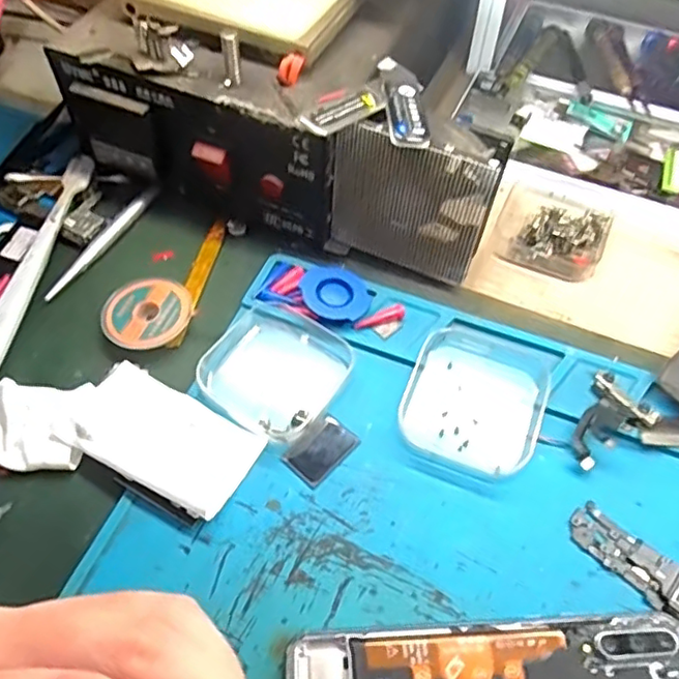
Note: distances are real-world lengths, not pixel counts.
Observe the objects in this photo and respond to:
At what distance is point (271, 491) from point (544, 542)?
121mm

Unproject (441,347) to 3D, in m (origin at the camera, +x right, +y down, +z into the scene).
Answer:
(0.052, 0.004, 0.313)

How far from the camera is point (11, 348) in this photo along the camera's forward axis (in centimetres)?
31.3

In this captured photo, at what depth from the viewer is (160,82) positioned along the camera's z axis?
0.307m

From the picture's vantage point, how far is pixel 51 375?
0.309 m

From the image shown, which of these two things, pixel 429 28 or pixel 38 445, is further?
pixel 429 28

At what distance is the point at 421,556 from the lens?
26.4cm

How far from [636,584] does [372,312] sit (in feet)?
0.567

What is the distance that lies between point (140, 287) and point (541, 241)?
0.225 meters

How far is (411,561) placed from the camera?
262 mm

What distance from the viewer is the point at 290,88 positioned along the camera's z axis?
1.011ft

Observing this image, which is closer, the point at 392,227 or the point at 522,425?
the point at 522,425

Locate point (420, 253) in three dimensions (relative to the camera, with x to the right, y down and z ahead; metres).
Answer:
(0.045, -0.047, 0.340)

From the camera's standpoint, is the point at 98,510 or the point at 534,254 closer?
the point at 98,510

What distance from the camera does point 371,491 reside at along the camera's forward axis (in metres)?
0.279

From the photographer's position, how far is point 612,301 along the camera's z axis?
347mm

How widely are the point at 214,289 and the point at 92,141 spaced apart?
0.371 ft

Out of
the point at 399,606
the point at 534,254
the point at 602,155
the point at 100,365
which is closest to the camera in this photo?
the point at 399,606

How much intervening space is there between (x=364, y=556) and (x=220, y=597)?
0.062 metres

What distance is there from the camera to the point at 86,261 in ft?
1.148

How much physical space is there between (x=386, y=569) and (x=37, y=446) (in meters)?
0.166

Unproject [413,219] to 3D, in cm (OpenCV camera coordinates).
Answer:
(3.9, -6.4, 33.0)

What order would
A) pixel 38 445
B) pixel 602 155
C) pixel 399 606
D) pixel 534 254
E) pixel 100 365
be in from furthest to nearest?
pixel 602 155
pixel 534 254
pixel 100 365
pixel 38 445
pixel 399 606
